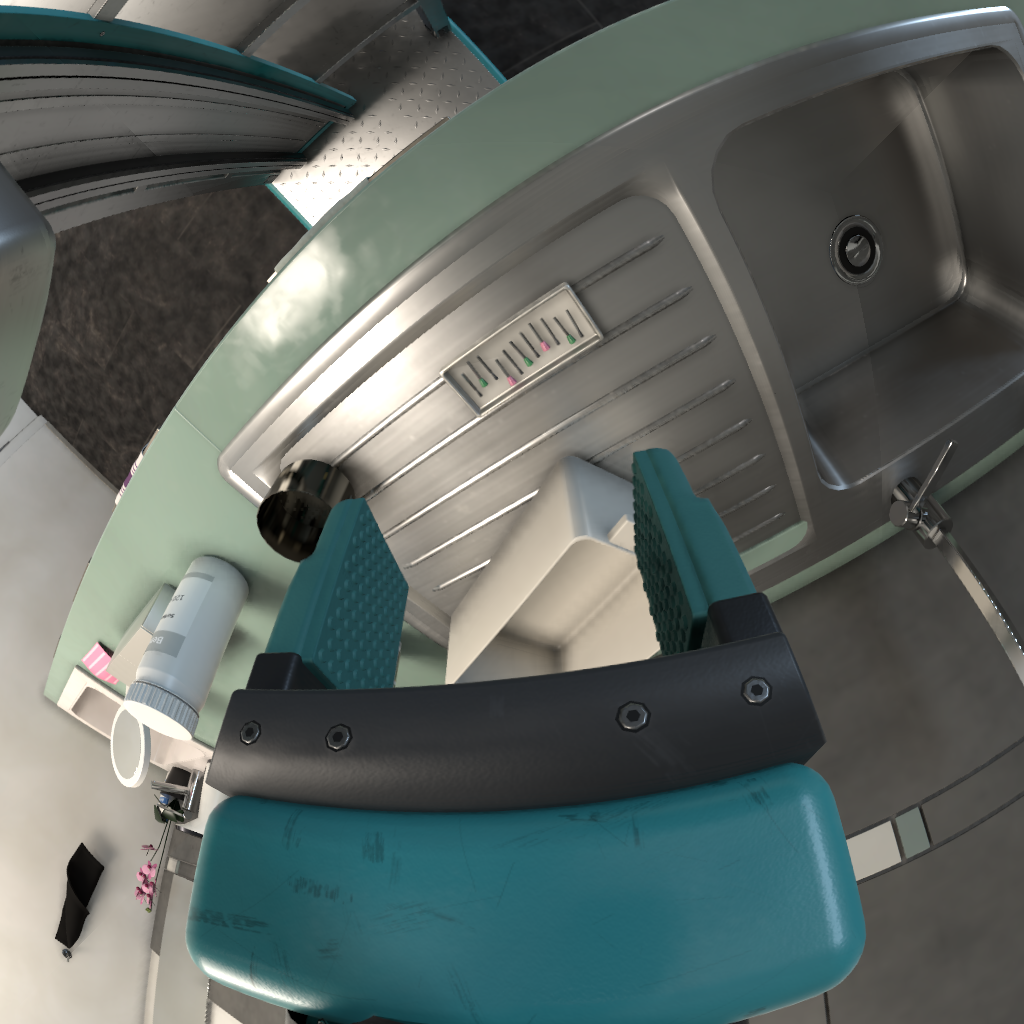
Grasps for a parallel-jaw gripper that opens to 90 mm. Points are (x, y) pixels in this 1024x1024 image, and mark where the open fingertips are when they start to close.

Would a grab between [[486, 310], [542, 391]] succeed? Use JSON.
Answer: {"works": true}

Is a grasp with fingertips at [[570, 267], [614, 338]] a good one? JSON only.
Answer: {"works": false, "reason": "slips"}

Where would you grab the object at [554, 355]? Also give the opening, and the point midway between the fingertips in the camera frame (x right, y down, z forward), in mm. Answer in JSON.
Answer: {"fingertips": [[490, 312], [547, 385]], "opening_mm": 72, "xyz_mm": [6, -119, 333]}

